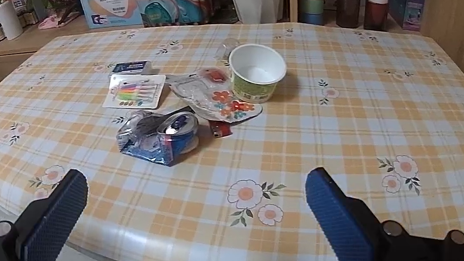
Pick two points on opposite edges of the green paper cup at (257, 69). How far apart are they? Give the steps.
True span ≈ 9.3 cm
Edge pixels: (257, 44), (257, 103)
Apparent span = 103 − 44 = 59 px
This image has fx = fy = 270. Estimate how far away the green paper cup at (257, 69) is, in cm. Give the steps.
Distance from the camera = focal length × true span / apparent span = 270 × 9.3 / 59 = 42.6 cm
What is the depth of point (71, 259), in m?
0.681
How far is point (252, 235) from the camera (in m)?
0.245
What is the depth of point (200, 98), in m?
0.417
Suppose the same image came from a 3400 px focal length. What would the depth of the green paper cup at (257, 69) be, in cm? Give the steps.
Distance from the camera = focal length × true span / apparent span = 3400 × 9.3 / 59 = 535.9 cm
